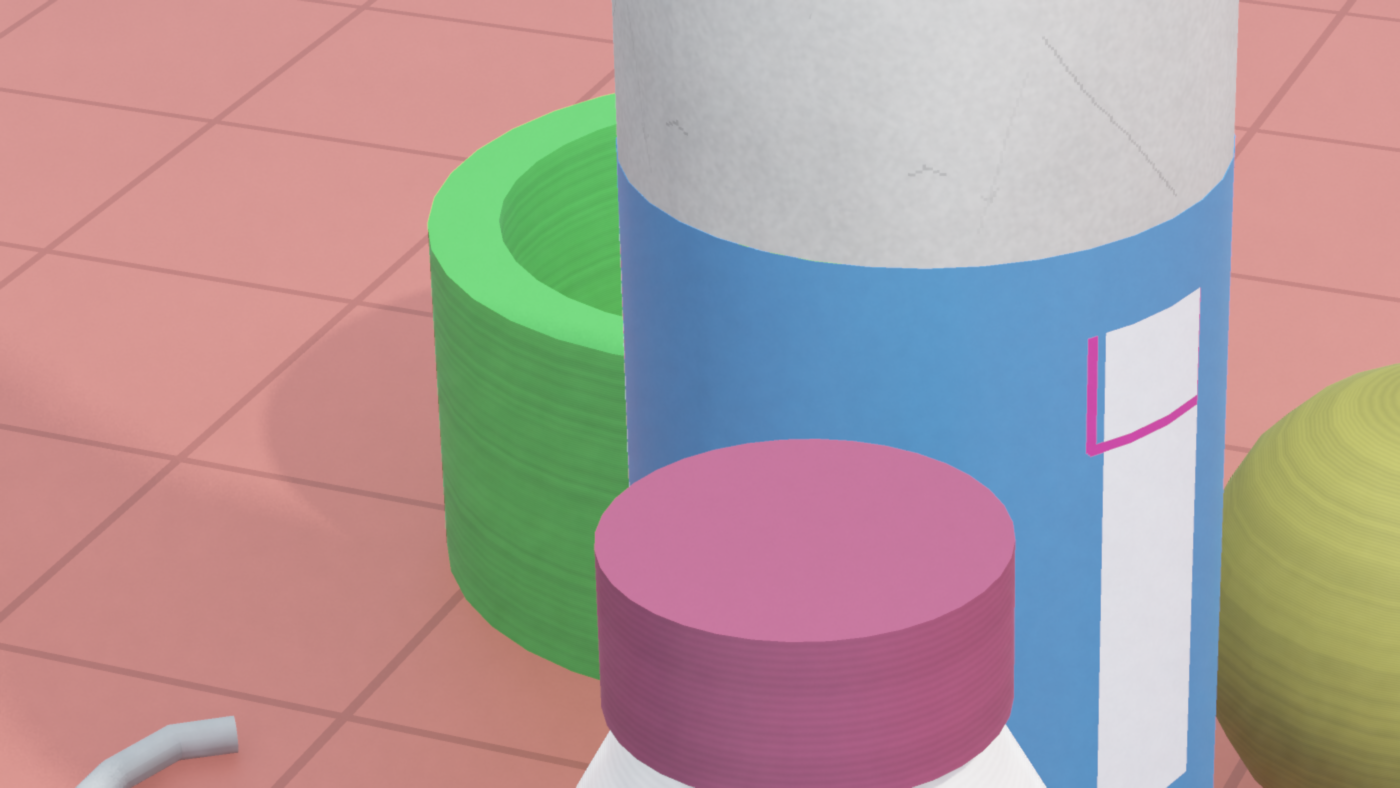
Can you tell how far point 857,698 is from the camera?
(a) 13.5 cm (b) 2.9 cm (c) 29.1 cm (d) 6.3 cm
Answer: c
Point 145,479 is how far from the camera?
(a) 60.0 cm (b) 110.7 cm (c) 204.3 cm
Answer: a
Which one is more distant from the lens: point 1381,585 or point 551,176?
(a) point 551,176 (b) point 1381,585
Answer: a
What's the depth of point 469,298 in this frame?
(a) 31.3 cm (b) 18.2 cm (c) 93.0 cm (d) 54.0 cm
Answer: d
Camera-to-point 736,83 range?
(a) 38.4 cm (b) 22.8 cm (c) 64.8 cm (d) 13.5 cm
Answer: a
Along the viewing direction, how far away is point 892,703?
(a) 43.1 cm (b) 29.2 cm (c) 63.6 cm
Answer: b
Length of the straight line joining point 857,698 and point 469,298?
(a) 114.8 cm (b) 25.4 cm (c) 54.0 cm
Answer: b
